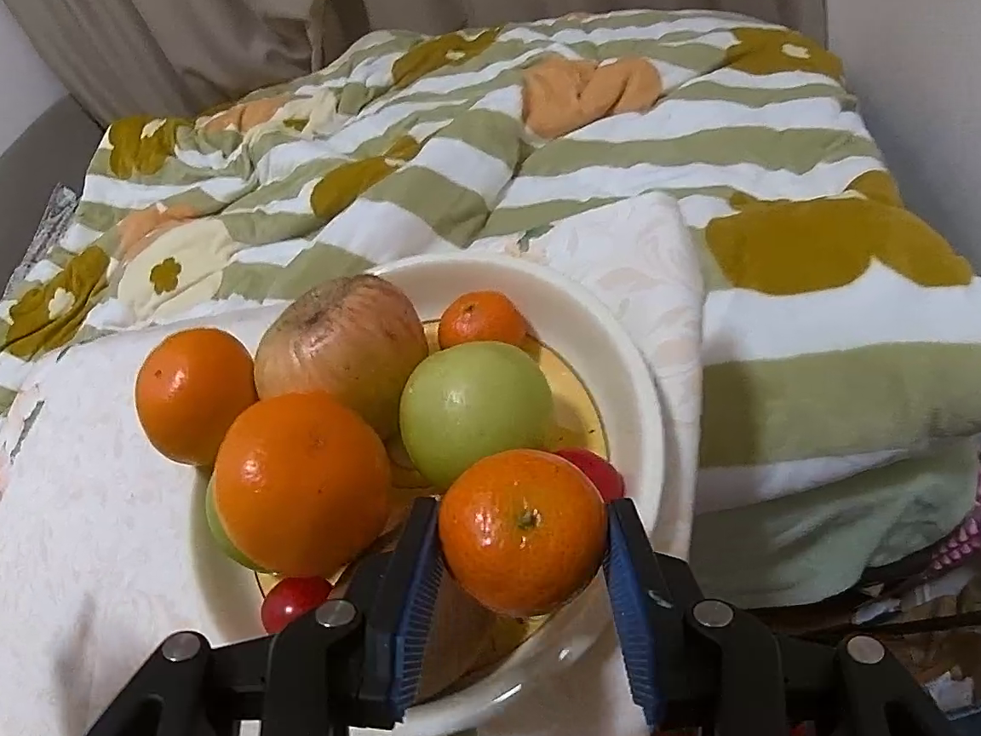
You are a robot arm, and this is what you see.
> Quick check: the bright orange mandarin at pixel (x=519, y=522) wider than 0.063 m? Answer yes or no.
No.
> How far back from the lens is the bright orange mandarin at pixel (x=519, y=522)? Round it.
~0.10 m.
